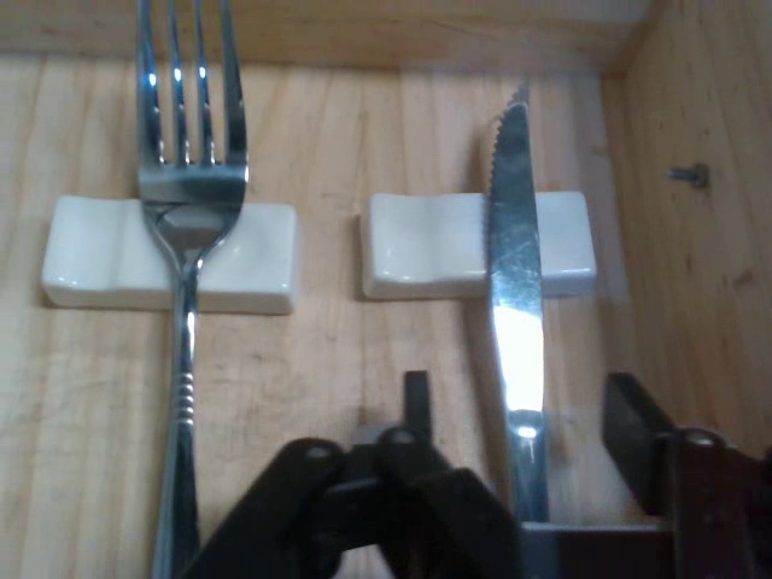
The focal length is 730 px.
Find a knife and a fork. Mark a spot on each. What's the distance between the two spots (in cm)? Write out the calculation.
Knife: at (516, 276), depth ≈ 23.4 cm
Fork: at (187, 240), depth ≈ 22.4 cm
Gap across the image ≈ 10.3 cm
Depth gap = 23.4 − 22.4 = 1.0 cm
Straight-line distance = √(gap across the image² + depth gap²) = √(10.3² + 1.0²) = 10.3 cm
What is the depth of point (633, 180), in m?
0.262
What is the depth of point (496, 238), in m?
0.237
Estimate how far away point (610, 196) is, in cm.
26.6
